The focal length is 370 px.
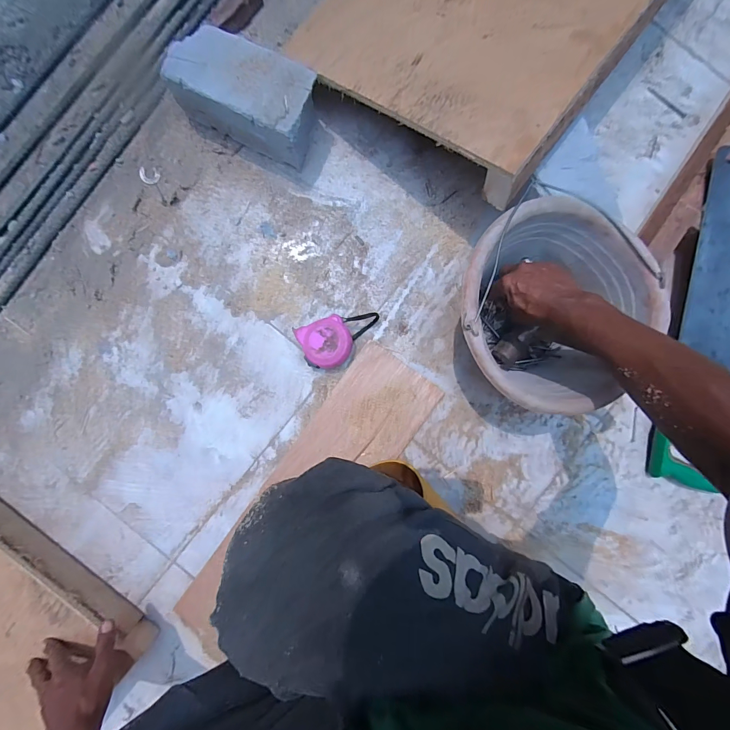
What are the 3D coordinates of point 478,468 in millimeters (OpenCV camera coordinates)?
(186, 170, 606)

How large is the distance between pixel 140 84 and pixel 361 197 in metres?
0.407

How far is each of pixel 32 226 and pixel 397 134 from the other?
62.1 centimetres

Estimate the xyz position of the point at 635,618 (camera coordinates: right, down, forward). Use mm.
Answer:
(439, 411, 601)

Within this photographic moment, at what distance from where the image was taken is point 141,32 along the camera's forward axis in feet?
2.026

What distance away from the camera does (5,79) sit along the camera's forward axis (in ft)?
2.027

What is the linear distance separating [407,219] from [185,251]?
37.2 centimetres

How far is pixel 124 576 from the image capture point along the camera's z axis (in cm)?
60.8

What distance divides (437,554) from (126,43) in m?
0.881

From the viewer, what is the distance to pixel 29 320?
0.607m

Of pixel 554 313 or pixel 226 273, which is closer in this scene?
pixel 554 313

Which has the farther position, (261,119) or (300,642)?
(261,119)

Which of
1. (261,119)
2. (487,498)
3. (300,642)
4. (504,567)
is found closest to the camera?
(300,642)

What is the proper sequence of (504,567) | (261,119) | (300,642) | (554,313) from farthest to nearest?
1. (261,119)
2. (554,313)
3. (504,567)
4. (300,642)

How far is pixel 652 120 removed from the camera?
2.069 ft

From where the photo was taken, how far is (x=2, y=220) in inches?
23.87

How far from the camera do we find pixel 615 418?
61.4 centimetres

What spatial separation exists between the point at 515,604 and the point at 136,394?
0.602 meters

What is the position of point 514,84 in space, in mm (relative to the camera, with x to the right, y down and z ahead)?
(188, -353, 466)

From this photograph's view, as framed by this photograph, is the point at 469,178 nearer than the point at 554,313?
No

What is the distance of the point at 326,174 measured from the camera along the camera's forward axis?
2.028 feet

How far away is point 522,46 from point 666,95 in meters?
0.352

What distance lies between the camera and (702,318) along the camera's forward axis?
56.5 cm
